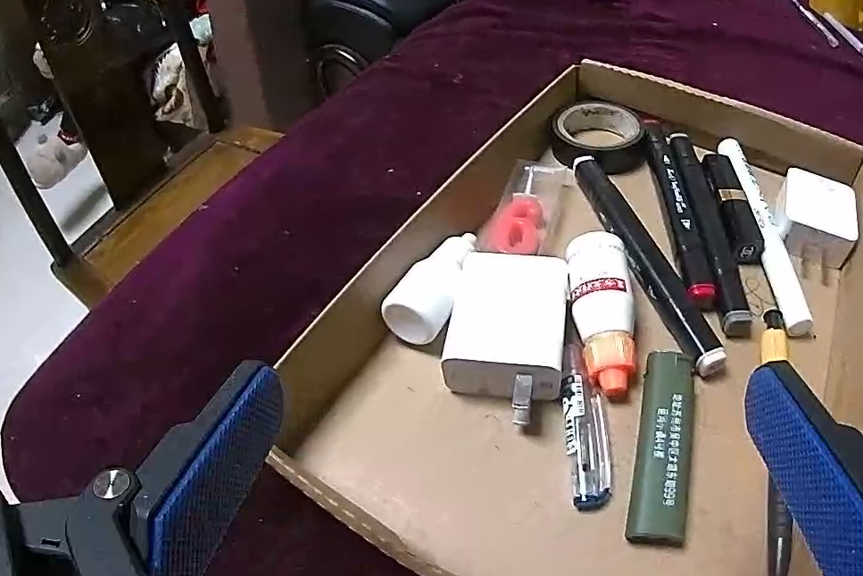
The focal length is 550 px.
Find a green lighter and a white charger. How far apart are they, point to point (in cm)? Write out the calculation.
Green lighter: pixel (660, 446), depth ≈ 18.2 cm
White charger: pixel (506, 335), depth ≈ 20.6 cm
Difference across the image ≈ 6.8 cm
Depth difference = 20.6 - 18.2 = 2.4 cm
Total distance = sqrt(difference across the image^2 + depth difference^2) = sqrt(6.8^2 + 2.4^2) = 7.2 cm
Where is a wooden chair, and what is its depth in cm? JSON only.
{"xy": [59, 8], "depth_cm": 55.3}
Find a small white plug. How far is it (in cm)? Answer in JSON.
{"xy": [819, 216], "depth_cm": 25.9}
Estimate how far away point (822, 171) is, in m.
0.301
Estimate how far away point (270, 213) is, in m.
0.292
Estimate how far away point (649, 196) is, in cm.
30.4
